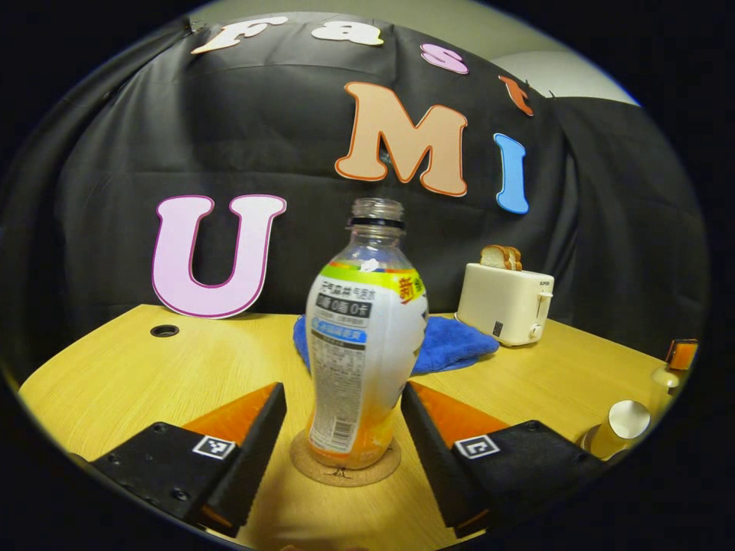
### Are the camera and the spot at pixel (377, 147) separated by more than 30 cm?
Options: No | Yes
Yes

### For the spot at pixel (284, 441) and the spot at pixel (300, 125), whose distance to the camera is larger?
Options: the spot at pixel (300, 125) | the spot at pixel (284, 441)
the spot at pixel (300, 125)

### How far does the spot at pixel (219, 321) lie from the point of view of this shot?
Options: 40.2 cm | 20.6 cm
40.2 cm

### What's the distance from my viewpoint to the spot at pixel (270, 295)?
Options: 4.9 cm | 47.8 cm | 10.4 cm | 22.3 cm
47.8 cm

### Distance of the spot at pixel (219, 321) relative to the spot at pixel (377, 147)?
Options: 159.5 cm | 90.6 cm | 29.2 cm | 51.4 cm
51.4 cm

